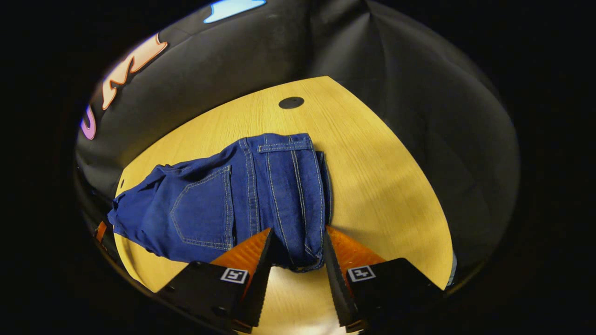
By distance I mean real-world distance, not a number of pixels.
The point at column 243, row 128 and the point at column 242, row 203 are 19.1 cm apart.
The point at column 172, row 187 and the point at column 372, row 192 are 30.7 cm apart.
The point at column 420, row 161 and the point at column 357, row 271 are 57.8 cm apart.
Measured from the camera, the point at column 420, row 161 is 43.0 cm away.
The distance between the lens and the point at column 172, row 187 is 18.6 cm.
The point at column 242, row 203 sits 16.3 cm from the camera.
As for the point at column 357, row 271 and the point at column 372, row 192, the farther away is the point at column 372, row 192.
The point at column 243, row 128 appears at a camera distance of 28.1 cm.
